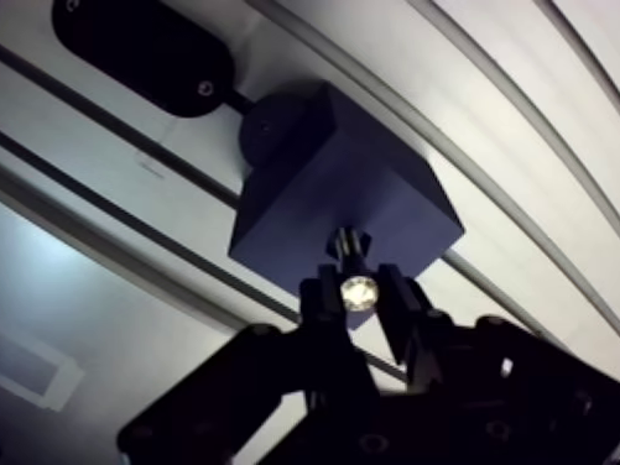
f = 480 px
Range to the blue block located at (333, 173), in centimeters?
About 18.4 centimeters.
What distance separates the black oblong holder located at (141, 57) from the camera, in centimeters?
About 20.9 centimeters.
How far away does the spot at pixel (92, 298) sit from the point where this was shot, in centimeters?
About 29.1 centimeters.
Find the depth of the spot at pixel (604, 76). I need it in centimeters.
About 23.7 centimeters.
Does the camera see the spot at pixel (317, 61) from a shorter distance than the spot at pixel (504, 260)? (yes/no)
Yes.
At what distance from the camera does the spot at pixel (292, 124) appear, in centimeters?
About 23.3 centimeters.
